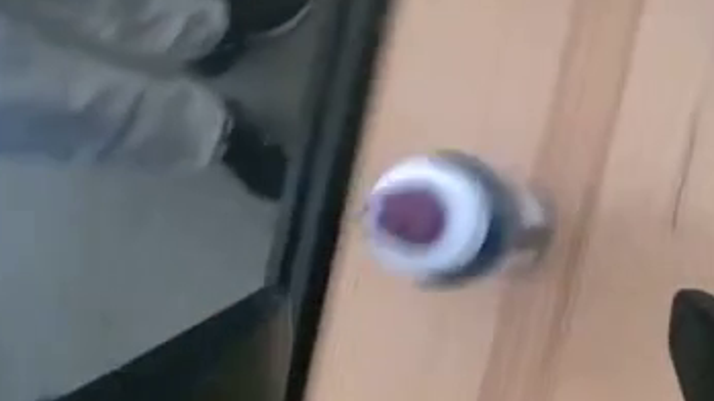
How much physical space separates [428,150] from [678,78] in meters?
0.092

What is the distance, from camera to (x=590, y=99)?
22.9cm

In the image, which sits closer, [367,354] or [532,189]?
[532,189]

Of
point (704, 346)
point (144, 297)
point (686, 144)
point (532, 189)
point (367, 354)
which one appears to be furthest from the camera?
point (144, 297)

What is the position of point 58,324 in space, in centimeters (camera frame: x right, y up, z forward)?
(-51.3, -21.6, 120.3)

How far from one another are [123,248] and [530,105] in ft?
3.370

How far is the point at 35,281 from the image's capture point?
1.235 m

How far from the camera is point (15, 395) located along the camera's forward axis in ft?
4.049

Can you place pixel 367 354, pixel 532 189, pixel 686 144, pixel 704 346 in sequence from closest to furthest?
pixel 704 346 → pixel 686 144 → pixel 532 189 → pixel 367 354

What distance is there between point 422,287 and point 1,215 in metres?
1.235

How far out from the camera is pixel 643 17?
22.3 cm

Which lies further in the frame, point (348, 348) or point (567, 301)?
point (348, 348)

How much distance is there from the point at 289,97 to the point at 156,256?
0.347m

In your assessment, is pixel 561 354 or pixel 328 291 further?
pixel 328 291

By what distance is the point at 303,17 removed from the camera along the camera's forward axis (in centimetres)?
103.3

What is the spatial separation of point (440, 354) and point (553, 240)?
0.199ft

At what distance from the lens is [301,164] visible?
27.2cm

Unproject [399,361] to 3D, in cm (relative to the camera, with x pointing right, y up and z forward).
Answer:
(1.7, -6.2, 25.5)

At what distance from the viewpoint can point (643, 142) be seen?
22.0 cm

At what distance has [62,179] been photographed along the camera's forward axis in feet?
4.039

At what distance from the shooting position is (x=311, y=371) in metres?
0.271

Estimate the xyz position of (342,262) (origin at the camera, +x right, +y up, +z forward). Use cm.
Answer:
(-0.5, -2.5, 26.8)

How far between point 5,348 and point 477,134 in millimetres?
1246
